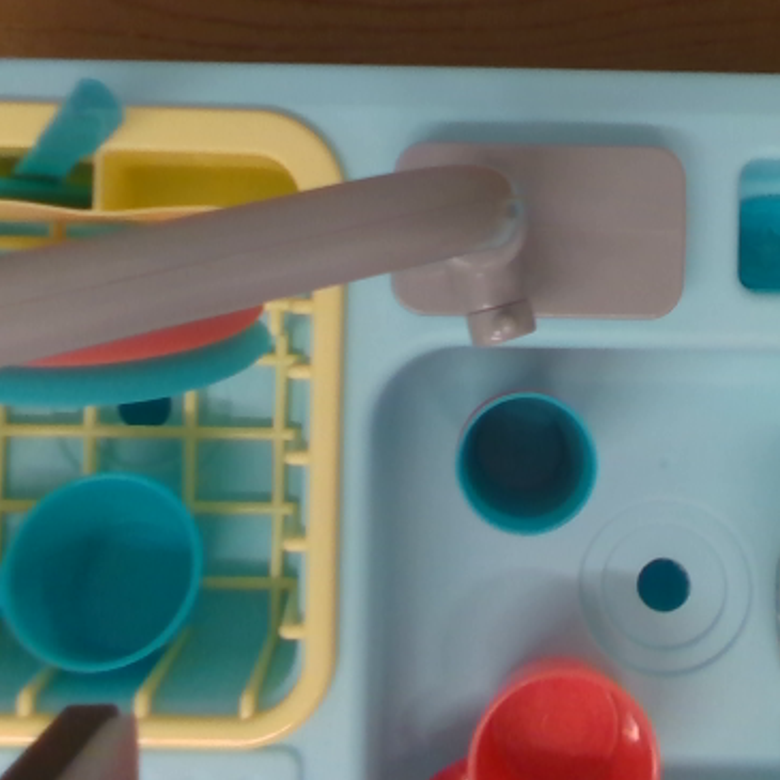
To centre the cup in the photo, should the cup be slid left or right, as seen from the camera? left
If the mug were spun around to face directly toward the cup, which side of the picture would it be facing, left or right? right
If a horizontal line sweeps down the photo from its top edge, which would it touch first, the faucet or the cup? the faucet
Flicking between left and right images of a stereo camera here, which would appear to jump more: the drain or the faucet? the faucet
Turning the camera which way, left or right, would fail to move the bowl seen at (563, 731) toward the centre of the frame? left
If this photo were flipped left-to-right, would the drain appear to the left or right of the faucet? left
